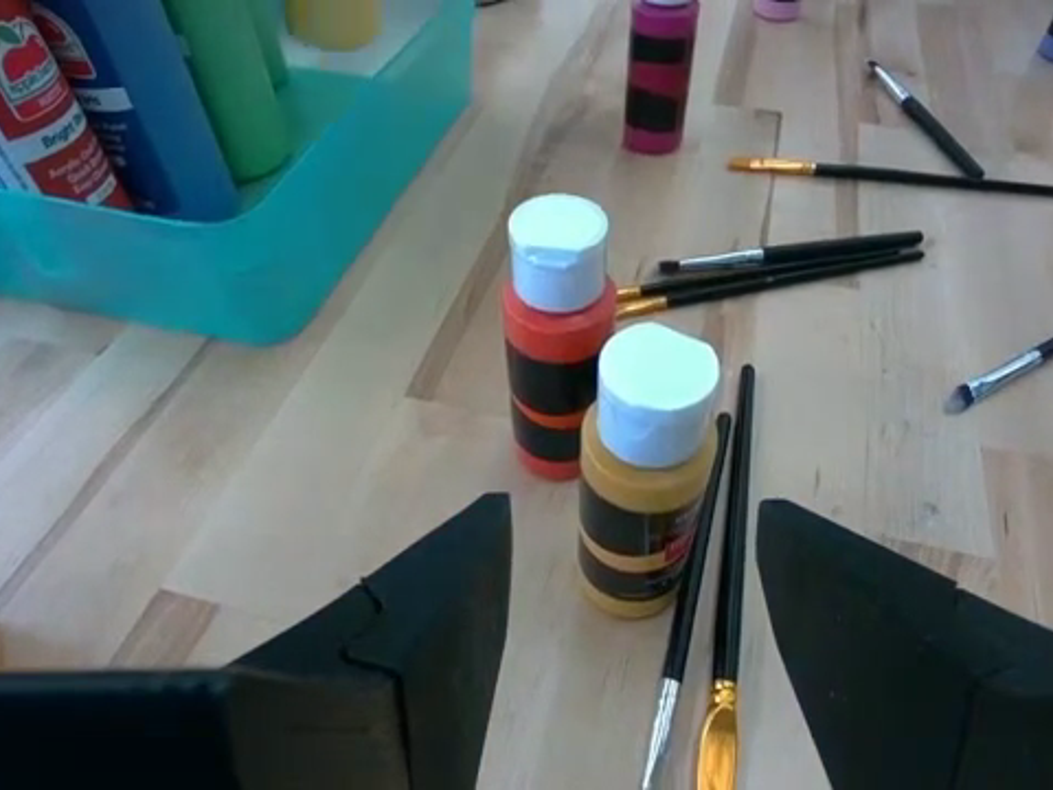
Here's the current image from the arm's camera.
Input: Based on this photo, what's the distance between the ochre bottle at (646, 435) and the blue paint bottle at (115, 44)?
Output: I'd say 27.3 centimeters.
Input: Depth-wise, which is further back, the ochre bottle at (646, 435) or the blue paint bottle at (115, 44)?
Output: The blue paint bottle is further.
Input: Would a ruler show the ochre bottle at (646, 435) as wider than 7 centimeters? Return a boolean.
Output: false
